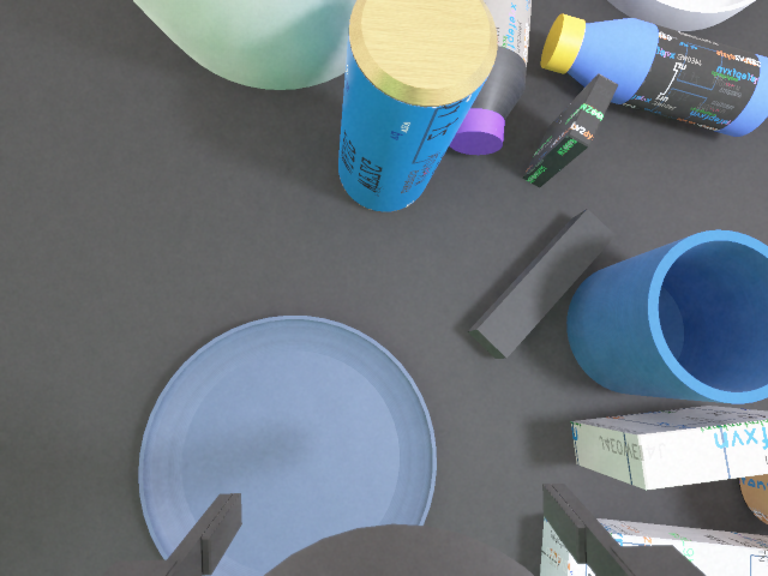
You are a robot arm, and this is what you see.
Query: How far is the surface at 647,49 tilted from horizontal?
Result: 14 degrees.
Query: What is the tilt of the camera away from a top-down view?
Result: 11 degrees.
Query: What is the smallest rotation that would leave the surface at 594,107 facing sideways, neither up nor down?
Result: 90 degrees.
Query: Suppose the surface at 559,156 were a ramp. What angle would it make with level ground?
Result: 90 degrees.
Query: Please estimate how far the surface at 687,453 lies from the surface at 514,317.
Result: 0.101 m.
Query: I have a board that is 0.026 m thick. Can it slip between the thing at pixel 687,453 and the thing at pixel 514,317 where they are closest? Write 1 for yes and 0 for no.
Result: 1
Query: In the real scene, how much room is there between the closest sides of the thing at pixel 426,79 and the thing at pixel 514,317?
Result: 0.074 m.
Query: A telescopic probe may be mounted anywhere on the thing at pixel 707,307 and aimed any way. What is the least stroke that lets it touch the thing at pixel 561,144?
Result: 0.060 m.
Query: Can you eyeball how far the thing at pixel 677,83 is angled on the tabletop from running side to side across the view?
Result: 13 degrees.
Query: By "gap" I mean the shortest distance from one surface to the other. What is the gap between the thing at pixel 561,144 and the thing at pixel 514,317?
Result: 0.027 m.
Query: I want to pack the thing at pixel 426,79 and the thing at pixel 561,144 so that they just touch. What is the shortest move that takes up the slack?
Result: 0.058 m.
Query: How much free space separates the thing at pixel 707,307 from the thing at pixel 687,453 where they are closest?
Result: 0.010 m.
